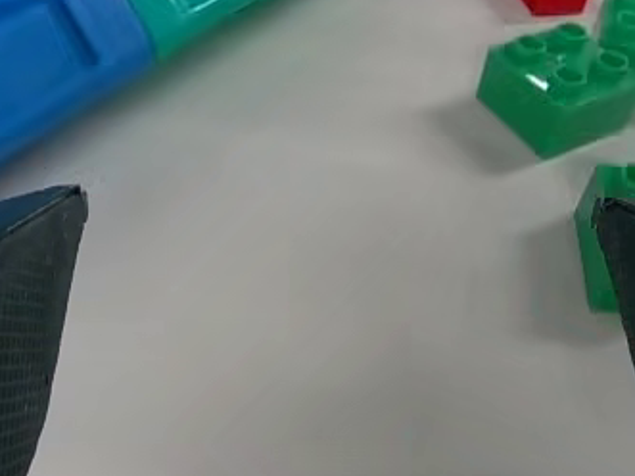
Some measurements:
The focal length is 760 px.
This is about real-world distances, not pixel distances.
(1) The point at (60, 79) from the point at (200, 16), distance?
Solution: Roughly 4.4 cm.
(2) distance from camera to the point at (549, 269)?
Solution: Roughly 18.9 cm.
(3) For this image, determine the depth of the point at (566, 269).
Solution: Roughly 19.0 cm.
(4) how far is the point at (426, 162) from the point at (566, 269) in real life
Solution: Roughly 4.8 cm.
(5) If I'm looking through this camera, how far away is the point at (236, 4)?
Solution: Roughly 20.9 cm.
